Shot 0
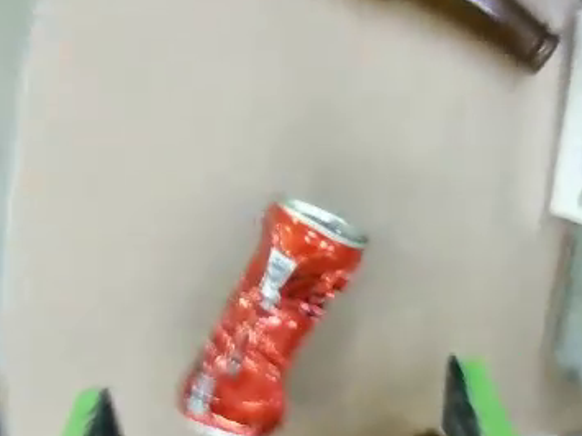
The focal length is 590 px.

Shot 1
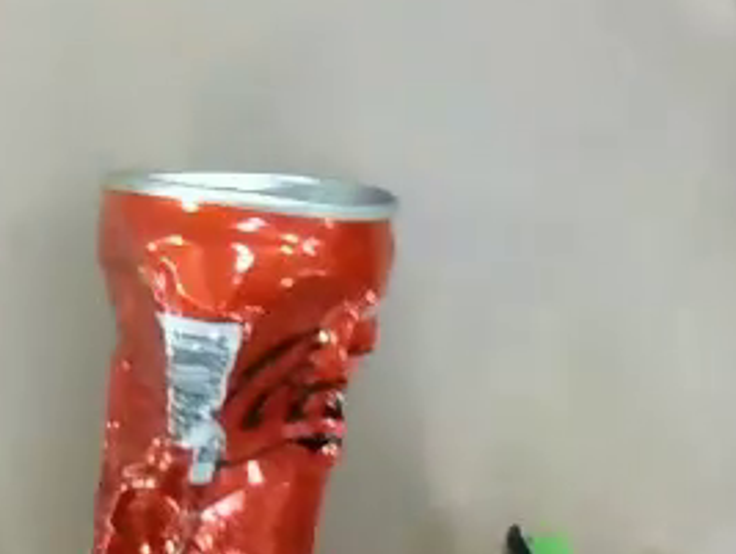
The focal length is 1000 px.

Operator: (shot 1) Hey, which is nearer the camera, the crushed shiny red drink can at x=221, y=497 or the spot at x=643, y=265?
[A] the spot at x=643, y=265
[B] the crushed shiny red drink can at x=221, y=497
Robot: B
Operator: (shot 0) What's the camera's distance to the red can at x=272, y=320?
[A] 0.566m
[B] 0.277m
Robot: B
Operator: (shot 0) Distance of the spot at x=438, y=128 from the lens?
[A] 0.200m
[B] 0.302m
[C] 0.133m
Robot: B
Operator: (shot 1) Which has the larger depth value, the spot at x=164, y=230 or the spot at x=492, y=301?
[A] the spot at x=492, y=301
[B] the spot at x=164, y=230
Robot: A
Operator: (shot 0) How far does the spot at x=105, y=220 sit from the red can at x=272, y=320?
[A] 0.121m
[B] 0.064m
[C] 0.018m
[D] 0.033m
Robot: A
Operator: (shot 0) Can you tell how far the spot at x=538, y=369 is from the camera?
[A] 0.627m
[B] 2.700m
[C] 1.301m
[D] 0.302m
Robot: D
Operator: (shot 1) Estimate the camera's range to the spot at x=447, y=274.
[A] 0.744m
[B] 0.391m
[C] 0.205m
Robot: C
